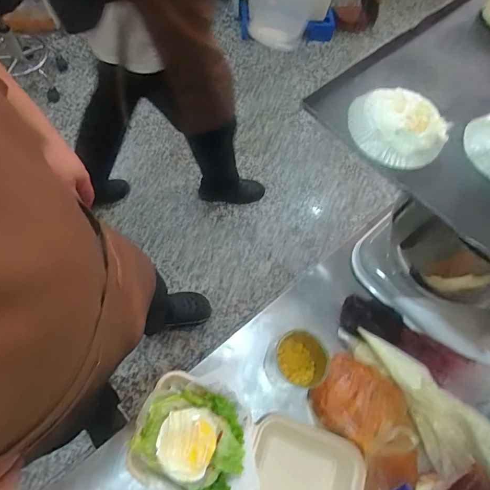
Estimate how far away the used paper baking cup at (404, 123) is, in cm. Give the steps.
Endpoints: (347, 127), (450, 127)
Actual size ~ 12.8 cm
Size in pixels = 450 - 347 = 103 px
Focal length ~ 390 px
Depth = focal length * actual size / size in pixels = 390 * 12.8 / 103 = 48.5 cm
